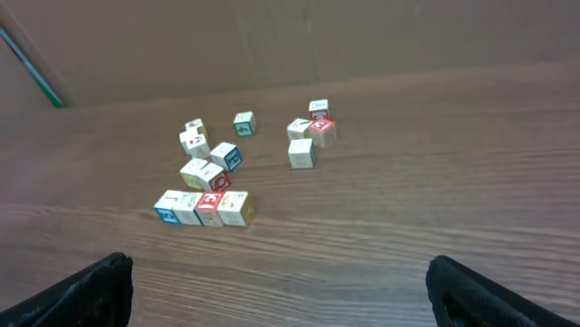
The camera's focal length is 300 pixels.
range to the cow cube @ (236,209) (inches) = 13
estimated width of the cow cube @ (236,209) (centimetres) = 4
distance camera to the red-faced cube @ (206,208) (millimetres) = 346
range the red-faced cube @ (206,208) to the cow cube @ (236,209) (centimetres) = 4
